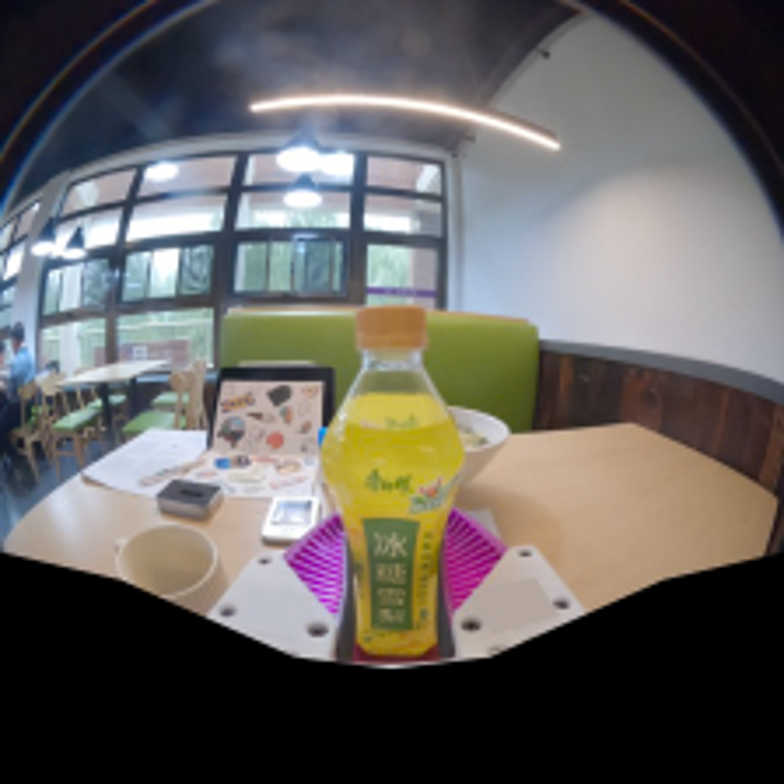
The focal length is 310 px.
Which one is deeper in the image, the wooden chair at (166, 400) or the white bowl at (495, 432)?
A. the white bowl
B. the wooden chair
B
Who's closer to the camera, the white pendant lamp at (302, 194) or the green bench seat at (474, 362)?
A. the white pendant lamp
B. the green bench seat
B
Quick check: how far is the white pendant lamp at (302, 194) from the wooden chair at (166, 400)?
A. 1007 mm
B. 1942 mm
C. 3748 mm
B
